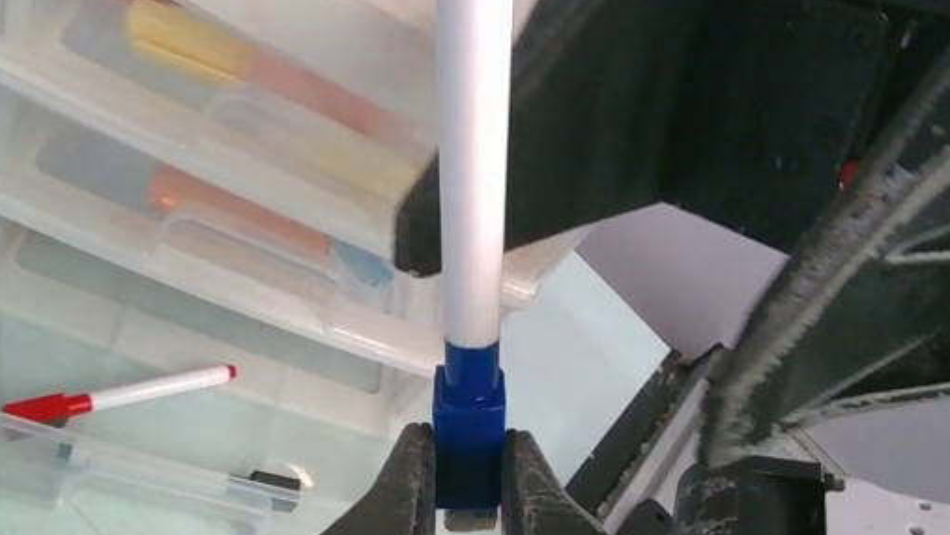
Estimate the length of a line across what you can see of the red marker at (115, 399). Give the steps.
Physical size ≈ 10.1 cm
Edge pixels: (13, 417), (234, 379)
Apparent size = √((234 − 13)² + (417 − 379)²) = 224 px
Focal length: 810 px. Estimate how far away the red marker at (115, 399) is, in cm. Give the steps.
Distance = focal length × physical size / apparent size = 810 × 10.1 / 224 = 36.5 cm
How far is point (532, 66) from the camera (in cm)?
13.9
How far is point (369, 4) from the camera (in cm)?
25.6
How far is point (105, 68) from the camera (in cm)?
29.7
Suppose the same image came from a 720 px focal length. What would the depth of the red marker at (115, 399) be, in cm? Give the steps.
Distance = focal length × physical size / apparent size = 720 × 10.1 / 224 = 32.5 cm
